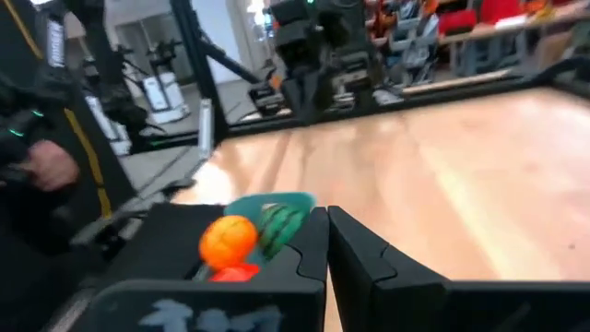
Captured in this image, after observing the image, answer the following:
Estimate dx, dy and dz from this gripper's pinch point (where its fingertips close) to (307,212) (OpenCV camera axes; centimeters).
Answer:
(0.2, 2.7, 19.9)

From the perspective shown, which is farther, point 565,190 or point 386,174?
point 386,174

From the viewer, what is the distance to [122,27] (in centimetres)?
393.7

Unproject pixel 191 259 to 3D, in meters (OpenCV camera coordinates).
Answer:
(-0.115, 0.101, 0.328)

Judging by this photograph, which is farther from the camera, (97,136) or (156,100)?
(156,100)

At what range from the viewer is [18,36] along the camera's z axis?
1829 millimetres

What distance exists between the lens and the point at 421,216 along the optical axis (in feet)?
1.11

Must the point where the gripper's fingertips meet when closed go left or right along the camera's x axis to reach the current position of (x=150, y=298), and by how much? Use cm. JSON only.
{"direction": "left", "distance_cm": 2.7}

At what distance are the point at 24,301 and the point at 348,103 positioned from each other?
0.76 meters

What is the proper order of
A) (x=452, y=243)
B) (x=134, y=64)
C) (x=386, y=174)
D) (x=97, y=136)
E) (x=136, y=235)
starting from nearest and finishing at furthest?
(x=452, y=243), (x=136, y=235), (x=386, y=174), (x=97, y=136), (x=134, y=64)

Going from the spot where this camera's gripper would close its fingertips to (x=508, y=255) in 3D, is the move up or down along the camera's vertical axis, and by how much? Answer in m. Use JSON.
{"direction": "down", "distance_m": 0.061}

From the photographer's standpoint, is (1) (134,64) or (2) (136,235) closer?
(2) (136,235)

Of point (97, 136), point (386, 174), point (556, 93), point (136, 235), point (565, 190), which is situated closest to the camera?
point (565, 190)

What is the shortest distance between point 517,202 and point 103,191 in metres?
2.63

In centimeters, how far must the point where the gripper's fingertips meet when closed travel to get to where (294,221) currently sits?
19.0

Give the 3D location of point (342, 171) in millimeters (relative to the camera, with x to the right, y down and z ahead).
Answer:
(74, 6, 473)

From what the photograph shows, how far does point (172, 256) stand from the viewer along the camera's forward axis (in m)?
0.34

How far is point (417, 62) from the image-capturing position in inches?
79.34

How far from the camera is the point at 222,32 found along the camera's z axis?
4.54 metres

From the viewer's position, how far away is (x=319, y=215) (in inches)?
3.73

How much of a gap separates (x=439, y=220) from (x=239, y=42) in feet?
15.88

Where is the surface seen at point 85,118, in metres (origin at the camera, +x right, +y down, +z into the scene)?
(-1.567, -0.370, 2.205)

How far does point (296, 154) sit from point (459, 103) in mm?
367

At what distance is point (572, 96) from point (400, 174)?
1.308 feet

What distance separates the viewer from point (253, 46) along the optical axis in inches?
183.51

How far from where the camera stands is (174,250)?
1.142ft

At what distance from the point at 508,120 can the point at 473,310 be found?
598 millimetres
